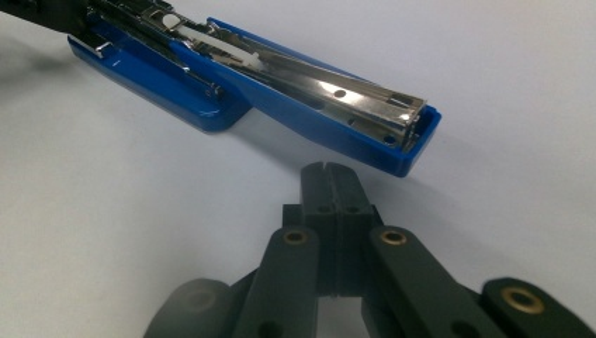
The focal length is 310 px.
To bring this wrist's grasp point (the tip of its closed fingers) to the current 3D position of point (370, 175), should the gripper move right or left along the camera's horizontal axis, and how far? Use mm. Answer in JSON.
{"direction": "right", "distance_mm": 21}

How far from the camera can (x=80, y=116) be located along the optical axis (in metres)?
0.157

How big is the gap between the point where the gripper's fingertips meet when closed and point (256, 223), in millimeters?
29

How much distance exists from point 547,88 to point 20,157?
255 millimetres

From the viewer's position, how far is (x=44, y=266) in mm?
114

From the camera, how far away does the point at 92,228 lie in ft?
0.399

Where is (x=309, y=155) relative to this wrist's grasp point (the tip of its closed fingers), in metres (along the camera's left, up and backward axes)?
(0.003, 0.012, -0.022)

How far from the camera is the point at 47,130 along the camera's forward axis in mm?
153

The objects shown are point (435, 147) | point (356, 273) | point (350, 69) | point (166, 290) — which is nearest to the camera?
point (356, 273)

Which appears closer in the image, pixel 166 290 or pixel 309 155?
pixel 166 290

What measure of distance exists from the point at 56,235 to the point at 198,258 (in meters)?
0.061

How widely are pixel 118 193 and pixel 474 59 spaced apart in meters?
0.187

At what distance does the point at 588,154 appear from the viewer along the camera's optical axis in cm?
12.6

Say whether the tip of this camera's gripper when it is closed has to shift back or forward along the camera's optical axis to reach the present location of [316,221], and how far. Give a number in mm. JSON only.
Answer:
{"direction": "back", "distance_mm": 37}

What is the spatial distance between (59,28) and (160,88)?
7.3cm

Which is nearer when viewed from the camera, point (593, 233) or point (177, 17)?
point (593, 233)

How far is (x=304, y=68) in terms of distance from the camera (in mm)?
113

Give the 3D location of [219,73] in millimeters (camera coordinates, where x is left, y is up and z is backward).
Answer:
(32, 39, -126)

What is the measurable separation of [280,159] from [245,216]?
0.029 meters

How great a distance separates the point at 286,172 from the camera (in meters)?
0.130

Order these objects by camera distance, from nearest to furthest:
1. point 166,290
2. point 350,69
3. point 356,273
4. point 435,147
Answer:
point 356,273 → point 166,290 → point 435,147 → point 350,69

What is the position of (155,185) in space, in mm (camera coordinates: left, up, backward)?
(61, -7, -131)

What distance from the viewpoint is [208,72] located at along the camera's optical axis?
13.2cm

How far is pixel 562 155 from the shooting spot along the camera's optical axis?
0.415 feet

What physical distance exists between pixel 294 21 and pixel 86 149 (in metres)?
0.138

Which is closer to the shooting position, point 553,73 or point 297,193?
point 297,193

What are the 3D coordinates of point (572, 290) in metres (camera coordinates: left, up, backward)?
(-0.089, -0.040, -0.098)
